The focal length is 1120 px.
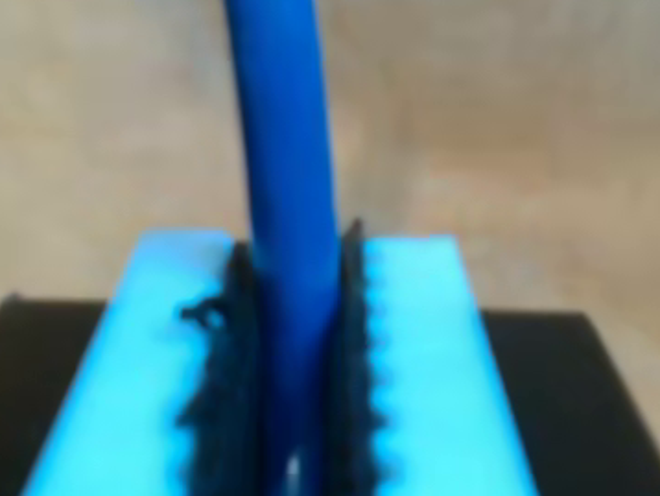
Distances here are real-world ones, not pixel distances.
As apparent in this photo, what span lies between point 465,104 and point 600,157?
0.037 meters

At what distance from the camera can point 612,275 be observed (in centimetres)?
30.0

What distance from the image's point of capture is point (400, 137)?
28.4cm

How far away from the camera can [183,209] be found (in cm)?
30.2

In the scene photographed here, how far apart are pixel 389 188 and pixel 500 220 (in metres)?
0.030

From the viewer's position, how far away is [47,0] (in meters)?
0.273

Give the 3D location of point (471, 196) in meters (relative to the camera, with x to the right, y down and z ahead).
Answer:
(0.037, -0.013, 0.291)

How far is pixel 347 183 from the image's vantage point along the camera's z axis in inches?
11.53

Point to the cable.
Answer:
[266,47]

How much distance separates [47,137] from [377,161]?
8.7 cm

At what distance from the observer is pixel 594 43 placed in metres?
0.265

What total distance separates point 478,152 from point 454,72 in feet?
0.074

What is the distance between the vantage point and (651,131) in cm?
27.6

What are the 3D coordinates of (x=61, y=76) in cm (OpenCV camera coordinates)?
(-6.8, -4.3, 28.4)

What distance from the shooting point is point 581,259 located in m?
0.298
